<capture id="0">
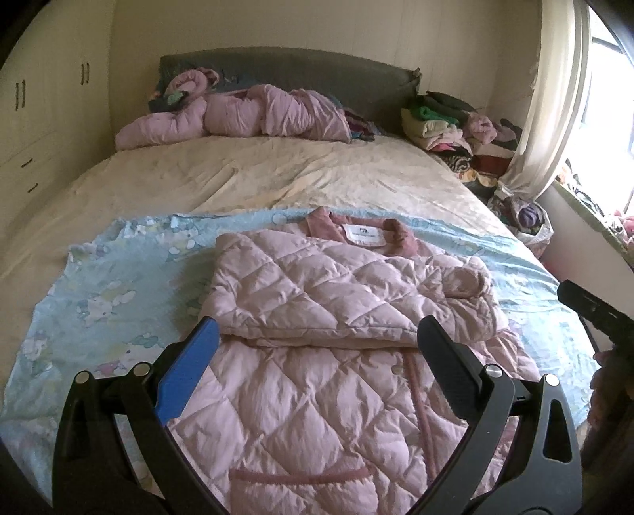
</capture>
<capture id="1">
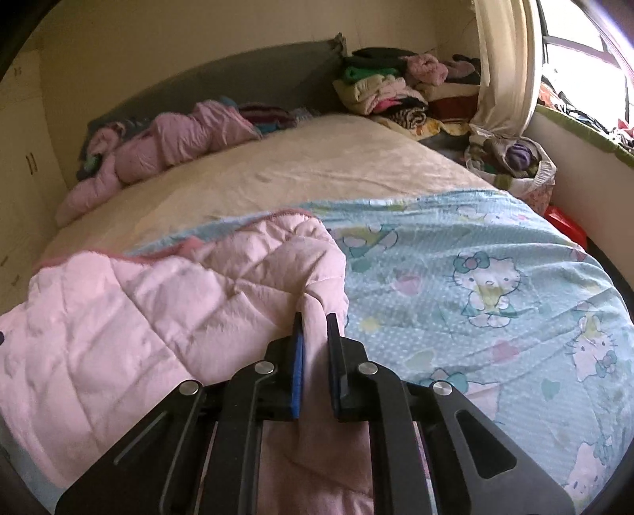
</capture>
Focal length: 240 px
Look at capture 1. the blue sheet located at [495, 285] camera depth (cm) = 22.0
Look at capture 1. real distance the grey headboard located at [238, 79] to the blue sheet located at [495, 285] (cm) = 179.8
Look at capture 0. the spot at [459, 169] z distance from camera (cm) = 139.3
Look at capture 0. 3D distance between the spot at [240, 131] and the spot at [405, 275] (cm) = 115.7
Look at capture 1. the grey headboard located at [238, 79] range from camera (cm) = 126.4
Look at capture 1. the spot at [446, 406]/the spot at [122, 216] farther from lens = spot at [122, 216]
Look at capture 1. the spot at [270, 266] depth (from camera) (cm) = 17.3
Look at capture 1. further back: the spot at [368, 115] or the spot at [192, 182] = spot at [368, 115]
